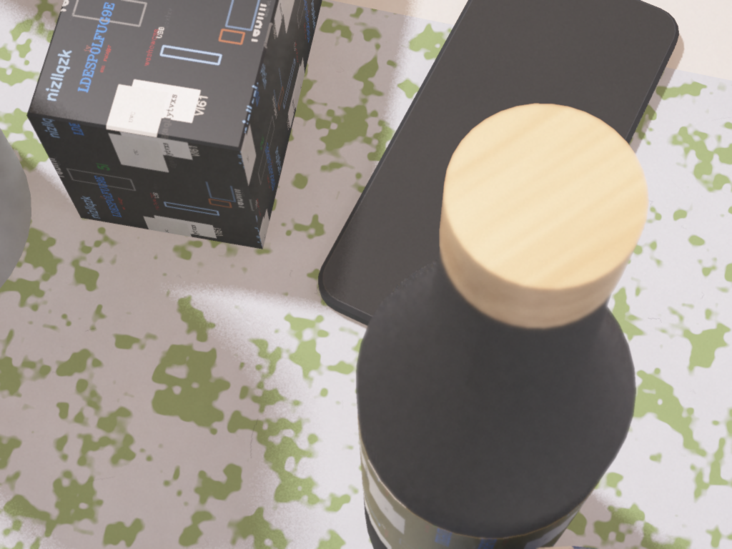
1. Quick one: the surface at (630,408) nearer the lens than the bottle @ (505,342)? Yes or no?
no
2. What's the camera depth reading for the surface at (458,281)? Answer in a sentence.
The camera is 20.0 cm from the surface at (458,281).
3. Estimate the camera's range to the surface at (487,407). Answer in a sentence.
That's 23.8 cm.
4. Of the two, the surface at (89,85) and the surface at (434,402), which is closest to the camera? Tell me briefly.
The surface at (434,402).
5. What distance is the surface at (384,499) from the camera at? Answer in a sentence.
It's about 30.5 cm away.
6. At what distance from the camera does the surface at (494,141) appear? Tell me briefly.
About 19.4 cm.
7. how far is the surface at (458,281) from the bottle @ (505,342) in real life
Tell me briefly.
Looks like 1.6 cm.
8. how far apart the surface at (434,402) and the surface at (494,141)
Tell me briefly.
Looks like 6.8 cm.
